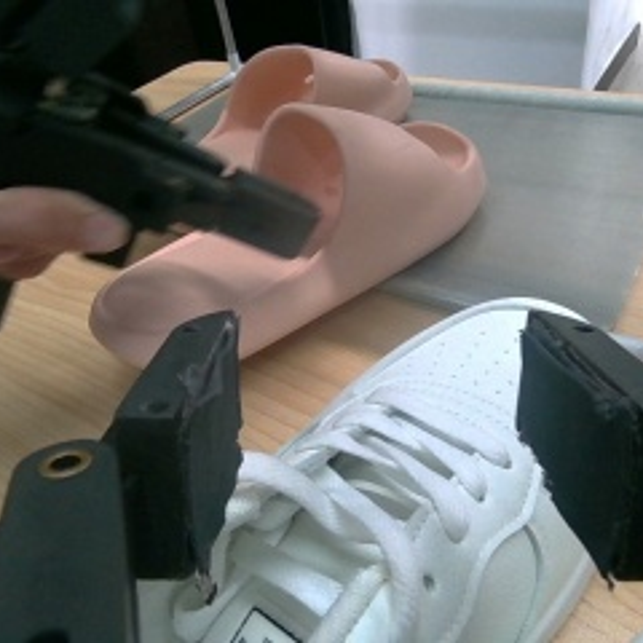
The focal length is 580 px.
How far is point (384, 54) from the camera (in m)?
1.855
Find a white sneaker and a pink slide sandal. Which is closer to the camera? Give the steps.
White sneaker: at (397, 539), depth ~ 12.0 cm
Pink slide sandal: at (296, 73), depth ~ 42.3 cm
Compare the depths: 12.0 < 42.3
Closer: white sneaker
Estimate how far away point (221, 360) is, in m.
0.091
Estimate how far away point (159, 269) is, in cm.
26.7
